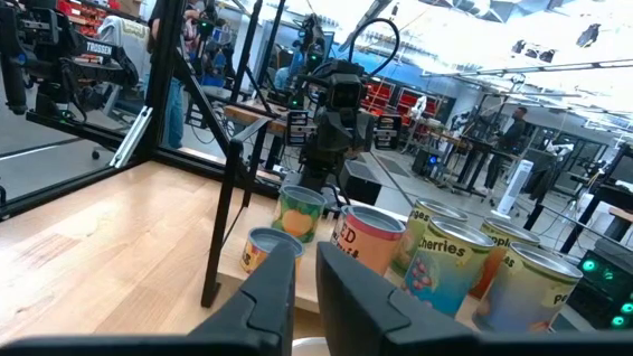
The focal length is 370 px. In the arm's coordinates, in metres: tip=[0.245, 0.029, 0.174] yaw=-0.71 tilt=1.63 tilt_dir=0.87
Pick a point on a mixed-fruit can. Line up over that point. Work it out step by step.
Mixed-fruit can: pixel (455, 246)
Spot straight below the gripper: below the image
Offset right in the image ≈ 0.200 m
Offset up in the image ≈ 0.247 m
Image right, in the arm's axes = (cos(yaw), sin(yaw)) = (cos(-0.71), sin(-0.71)) = (0.758, -0.652)
Image up, in the arm's axes = (-sin(yaw), cos(yaw)) = (0.652, 0.758)
Move = offset right × image right + offset up × image up = 0.200 × (0.758, -0.652) + 0.247 × (0.652, 0.758) = (0.313, 0.057) m
New position = tip + move = (0.245, 0.029) + (0.313, 0.057) = (0.558, 0.086) m
Length of the move = √(0.313² + 0.057²) = 0.318 m
Already lined up (within 0.02 m)? 0.318 ≥ 0.02, so no
